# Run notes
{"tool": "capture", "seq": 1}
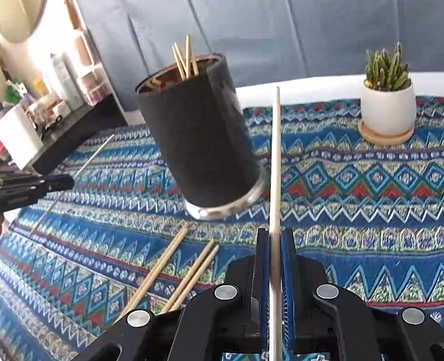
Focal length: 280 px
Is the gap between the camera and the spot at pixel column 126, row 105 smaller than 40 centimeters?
No

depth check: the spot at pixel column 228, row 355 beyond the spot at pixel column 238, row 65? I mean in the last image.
No

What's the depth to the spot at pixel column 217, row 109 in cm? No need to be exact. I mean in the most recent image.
27

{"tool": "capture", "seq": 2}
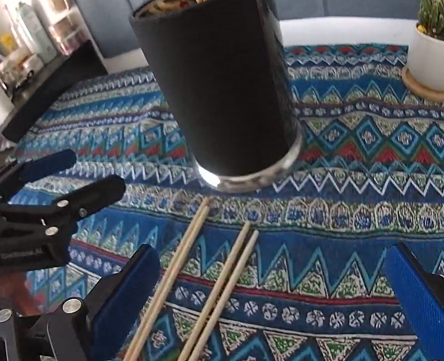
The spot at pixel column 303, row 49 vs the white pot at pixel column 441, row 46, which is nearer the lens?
white pot at pixel column 441, row 46

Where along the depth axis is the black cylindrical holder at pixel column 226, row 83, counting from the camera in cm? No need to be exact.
18

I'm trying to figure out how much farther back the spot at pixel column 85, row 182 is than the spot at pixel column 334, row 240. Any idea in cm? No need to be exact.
14

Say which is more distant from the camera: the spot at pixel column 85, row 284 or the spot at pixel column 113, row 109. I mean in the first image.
spot at pixel column 113, row 109

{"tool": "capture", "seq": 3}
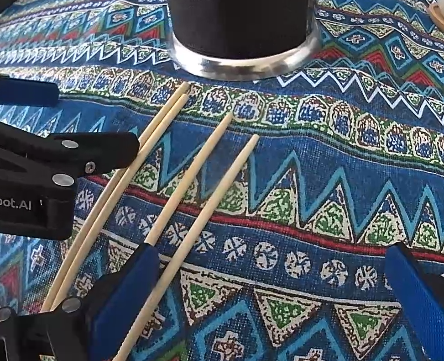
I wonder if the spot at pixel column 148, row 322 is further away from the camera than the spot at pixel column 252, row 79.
No

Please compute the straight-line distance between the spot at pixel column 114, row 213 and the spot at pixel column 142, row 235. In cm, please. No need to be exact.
2

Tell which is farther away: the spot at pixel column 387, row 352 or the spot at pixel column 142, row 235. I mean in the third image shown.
spot at pixel column 142, row 235

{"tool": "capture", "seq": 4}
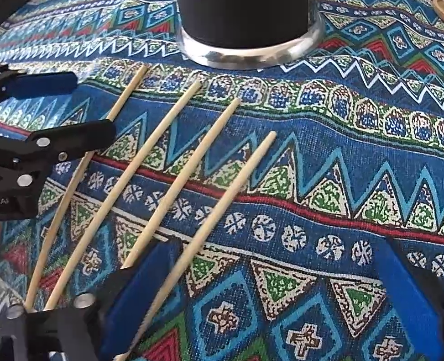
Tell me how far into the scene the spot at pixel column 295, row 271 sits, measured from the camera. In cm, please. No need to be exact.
11

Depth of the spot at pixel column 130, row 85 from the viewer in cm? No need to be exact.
18

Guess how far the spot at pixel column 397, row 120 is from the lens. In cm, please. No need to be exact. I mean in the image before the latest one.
14

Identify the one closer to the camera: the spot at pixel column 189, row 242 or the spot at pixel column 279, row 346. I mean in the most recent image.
spot at pixel column 279, row 346

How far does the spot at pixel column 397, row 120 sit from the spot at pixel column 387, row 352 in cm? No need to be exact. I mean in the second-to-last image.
13

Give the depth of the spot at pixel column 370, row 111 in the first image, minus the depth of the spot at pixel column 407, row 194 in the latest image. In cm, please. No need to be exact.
20

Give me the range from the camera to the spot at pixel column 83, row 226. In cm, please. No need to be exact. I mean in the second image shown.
29

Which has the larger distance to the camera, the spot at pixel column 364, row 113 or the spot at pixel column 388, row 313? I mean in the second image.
spot at pixel column 364, row 113

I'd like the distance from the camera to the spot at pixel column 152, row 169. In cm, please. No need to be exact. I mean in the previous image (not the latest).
14

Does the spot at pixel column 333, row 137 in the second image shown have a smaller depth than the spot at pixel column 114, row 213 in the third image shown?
No

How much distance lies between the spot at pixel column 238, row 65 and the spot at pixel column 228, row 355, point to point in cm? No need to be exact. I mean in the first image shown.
55

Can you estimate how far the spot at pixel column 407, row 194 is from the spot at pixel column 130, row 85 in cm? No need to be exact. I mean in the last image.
19

